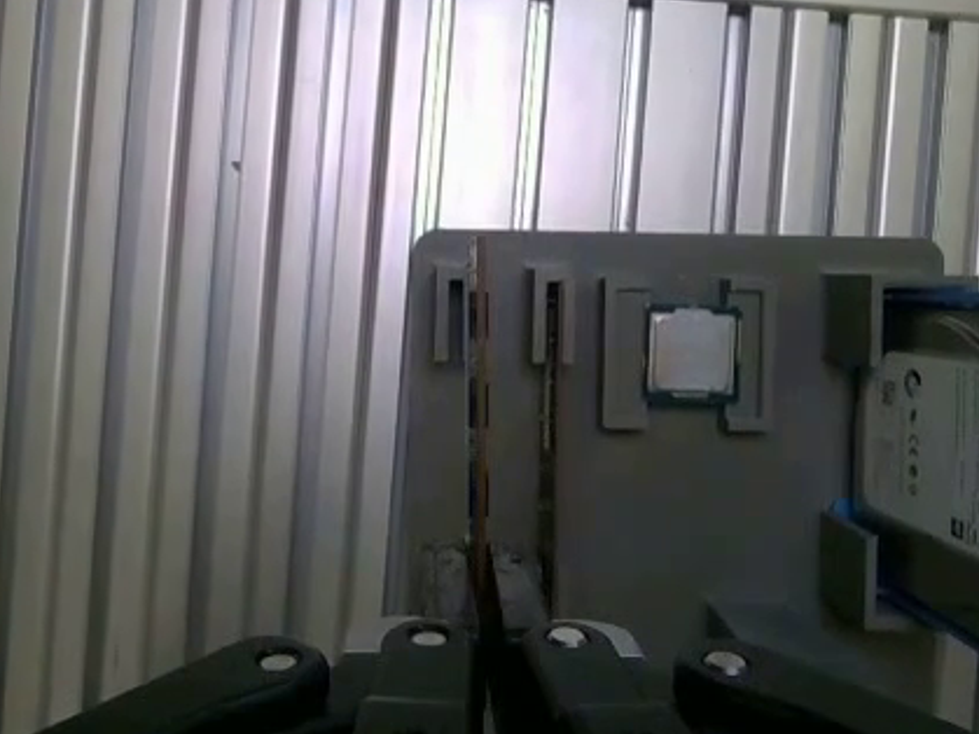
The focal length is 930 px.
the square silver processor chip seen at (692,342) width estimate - 3 centimetres
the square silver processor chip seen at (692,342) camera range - 34 centimetres
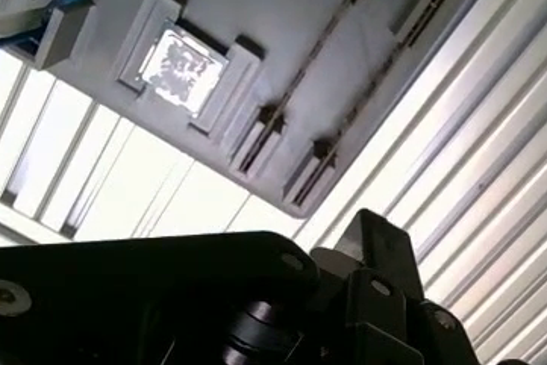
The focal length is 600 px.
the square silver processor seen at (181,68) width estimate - 4 centimetres
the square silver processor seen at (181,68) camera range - 32 centimetres
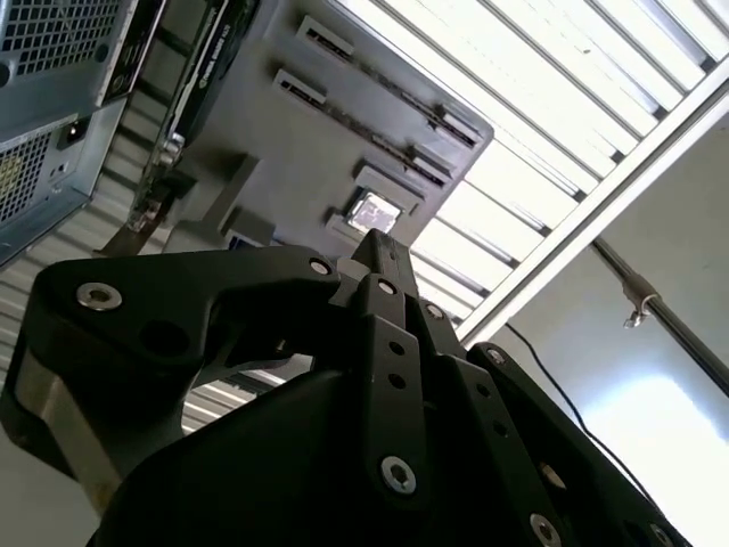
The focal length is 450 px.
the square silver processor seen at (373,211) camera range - 36 centimetres
